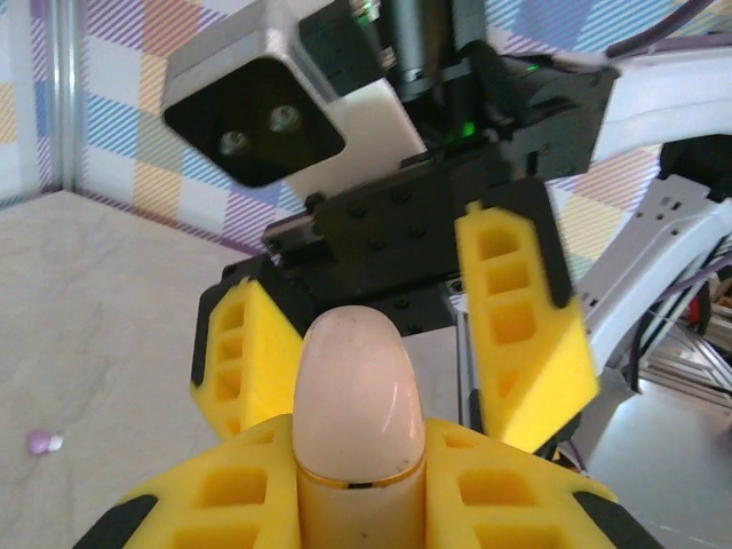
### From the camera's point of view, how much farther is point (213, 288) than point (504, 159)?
2.6cm

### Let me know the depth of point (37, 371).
43.2cm

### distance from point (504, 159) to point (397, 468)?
10.3cm

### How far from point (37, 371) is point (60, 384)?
2.9cm

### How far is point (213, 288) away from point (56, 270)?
53.2cm

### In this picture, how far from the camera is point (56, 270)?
57.3cm

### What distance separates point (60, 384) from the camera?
42.6cm

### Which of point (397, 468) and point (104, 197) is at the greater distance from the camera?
point (104, 197)

